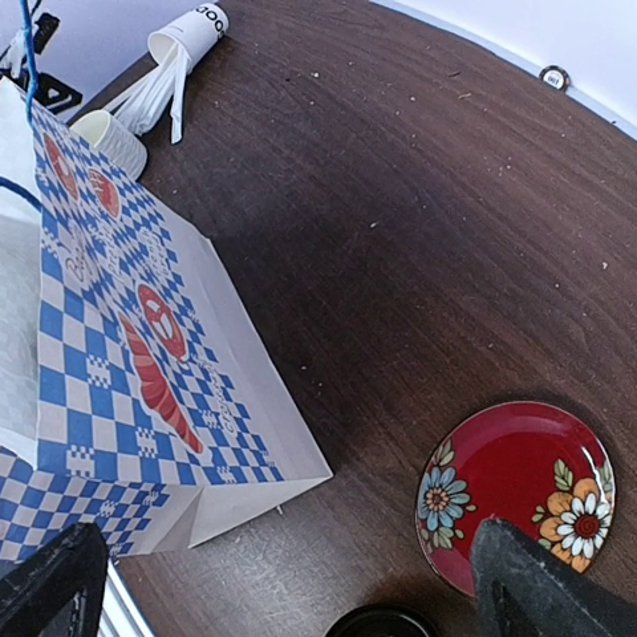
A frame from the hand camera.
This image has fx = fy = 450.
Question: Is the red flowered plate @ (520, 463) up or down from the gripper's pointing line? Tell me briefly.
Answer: The gripper should go down.

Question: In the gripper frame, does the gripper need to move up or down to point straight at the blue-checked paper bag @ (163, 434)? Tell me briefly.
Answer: Move down.

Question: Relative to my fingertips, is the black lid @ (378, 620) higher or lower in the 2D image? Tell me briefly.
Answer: The black lid @ (378, 620) is lower in the 2D image.

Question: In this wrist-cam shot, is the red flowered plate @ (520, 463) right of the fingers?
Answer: Yes.

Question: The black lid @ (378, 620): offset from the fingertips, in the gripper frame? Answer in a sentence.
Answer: Move the gripper 6.8 centimetres to the right, 22.1 centimetres down and 9.5 centimetres forward.

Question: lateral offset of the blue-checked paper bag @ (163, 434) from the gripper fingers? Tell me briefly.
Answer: My estimate is 5.0 centimetres to the left.

